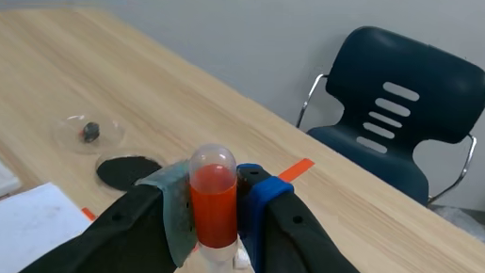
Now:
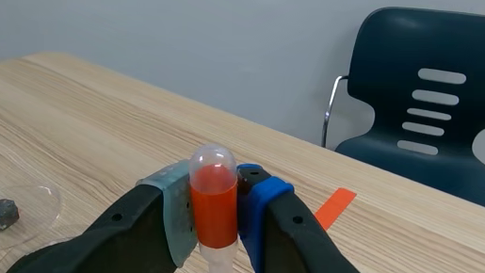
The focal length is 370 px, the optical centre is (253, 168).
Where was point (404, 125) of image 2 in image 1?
[365, 125]
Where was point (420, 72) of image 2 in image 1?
[385, 84]
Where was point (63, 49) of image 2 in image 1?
[90, 0]
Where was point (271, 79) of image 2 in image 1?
[265, 64]
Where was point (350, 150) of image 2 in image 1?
[319, 135]
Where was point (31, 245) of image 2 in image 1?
[109, 154]
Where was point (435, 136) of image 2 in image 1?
[387, 138]
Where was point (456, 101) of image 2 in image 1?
[408, 113]
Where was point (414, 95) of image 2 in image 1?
[377, 102]
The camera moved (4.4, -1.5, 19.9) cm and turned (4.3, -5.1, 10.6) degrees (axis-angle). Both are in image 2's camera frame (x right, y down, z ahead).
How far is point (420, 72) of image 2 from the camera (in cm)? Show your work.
Match in image 1: (385, 84)
Lens distortion: small
Corrected for the turn = (385, 84) rotated by (-4.3, 5.1, -10.6) degrees = (405, 84)
Shift in x = 405 − 420 = -15 px
Pixels from centre = 405 − 253 = 152 px
Depth = (focal length × move right − pixels from centre × move ahead) / shift = (370 × 4.4 − 152 × 19.9) / (-15) = (1628 − 3024.8) / (-15) = -1396.8 / (-15) = 93.1 cm
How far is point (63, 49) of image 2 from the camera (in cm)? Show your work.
Match in image 1: (90, 0)
Lens distortion: small
Corrected for the turn = (90, 0) rotated by (-4.3, 5.1, -10.6) degrees = (108, 65)
Shift in x = 108 − 63 = 45 px
Pixels from centre = 108 − 253 = -145 px
Depth = (focal length × move right − pixels from centre × move ahead) / shift = (370 × 4.4 − (-145) × 19.9) / 45 = (1628 − (-2885.5)) / 45 = 4513.5 / 45 = 100.3 cm
